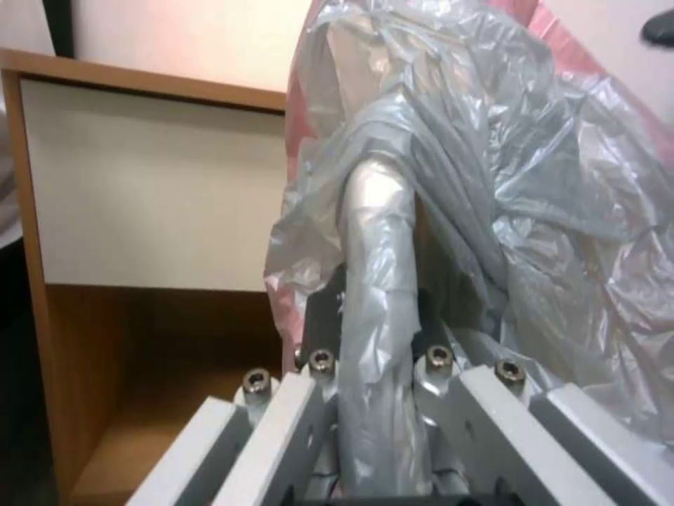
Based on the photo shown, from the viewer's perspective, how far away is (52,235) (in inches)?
13.32

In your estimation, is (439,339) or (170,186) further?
(170,186)

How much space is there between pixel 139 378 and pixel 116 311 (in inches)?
4.24

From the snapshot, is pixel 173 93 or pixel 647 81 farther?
pixel 647 81

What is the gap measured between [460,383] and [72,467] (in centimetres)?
50.5

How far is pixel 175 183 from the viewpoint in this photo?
0.351 meters

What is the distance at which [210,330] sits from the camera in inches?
27.20

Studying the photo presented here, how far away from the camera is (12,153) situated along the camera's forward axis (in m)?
0.315

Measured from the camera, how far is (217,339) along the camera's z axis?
68.5 cm

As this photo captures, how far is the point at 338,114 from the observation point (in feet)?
0.450

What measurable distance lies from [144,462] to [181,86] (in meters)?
0.373

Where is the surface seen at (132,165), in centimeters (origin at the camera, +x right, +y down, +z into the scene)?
(-20.5, -7.0, 33.8)

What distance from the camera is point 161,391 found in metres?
0.556

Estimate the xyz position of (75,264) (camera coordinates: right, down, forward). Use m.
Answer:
(-0.271, 0.004, 0.349)

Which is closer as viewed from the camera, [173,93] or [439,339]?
[439,339]

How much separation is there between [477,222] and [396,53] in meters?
0.055

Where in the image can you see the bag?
[505, 190]

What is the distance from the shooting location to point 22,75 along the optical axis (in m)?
0.300
